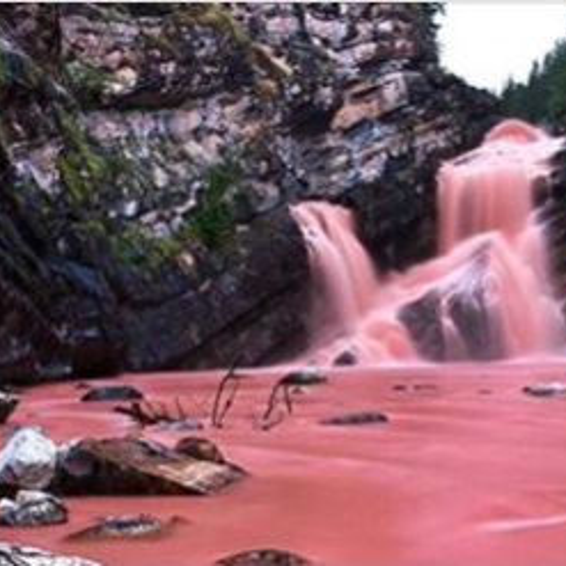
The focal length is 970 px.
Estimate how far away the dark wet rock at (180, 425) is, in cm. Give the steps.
Edge pixels: (159, 427), (203, 423)
Actual size ≈ 32.1 cm
Apparent size = √((203 − 159)² + (427 − 423)²) = 44 px
Depth = focal length × actual size / apparent size = 970 × 32.1 / 44 = 707.7 cm
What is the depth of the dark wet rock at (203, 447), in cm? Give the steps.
Edge pixels: (174, 446), (225, 458)
Actual size ≈ 27.4 cm
Apparent size = √((225 − 174)² + (458 − 446)²) = 52 px
Depth = focal length × actual size / apparent size = 970 × 27.4 / 52 = 511.1 cm
